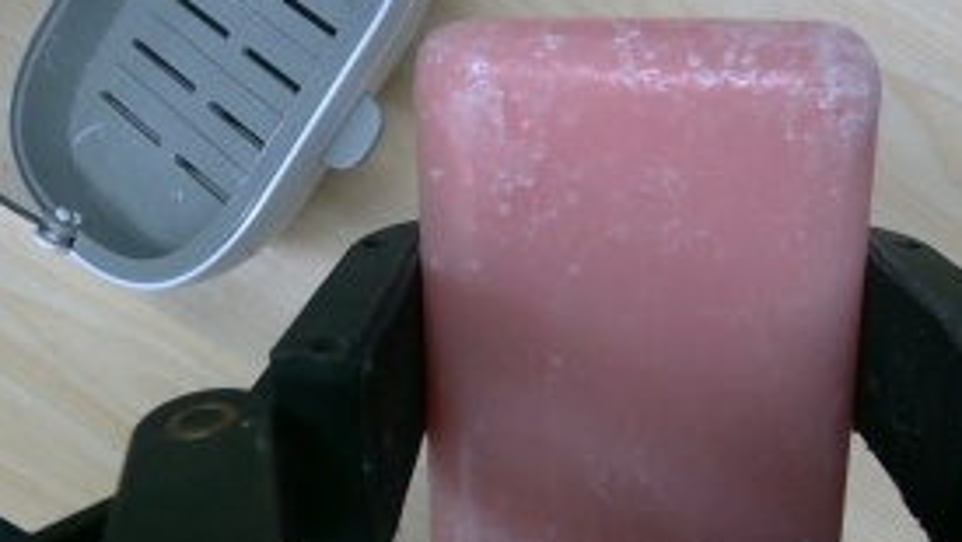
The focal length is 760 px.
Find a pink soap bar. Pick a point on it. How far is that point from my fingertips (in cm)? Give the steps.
Where the fingertips would meet: pixel (629, 274), depth ≈ 11.2 cm
Pink soap bar: pixel (648, 148), depth ≈ 7.8 cm
Ahead = object depth − fingertip depth = 7.8 − 11.2 = -3.4 cm
Right of the fingertips ≈ -0.1 cm
Down from the fingertips ≈ -1.5 cm
Total distance = √(ahead² + right² + down²) = √((-3.4)² + (-0.1)² + (-1.5)²) = 3.7 cm
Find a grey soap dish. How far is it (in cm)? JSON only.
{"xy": [187, 8], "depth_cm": 19.8}
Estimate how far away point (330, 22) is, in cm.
18.3
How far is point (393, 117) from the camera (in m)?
0.225
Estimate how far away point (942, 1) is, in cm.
21.6
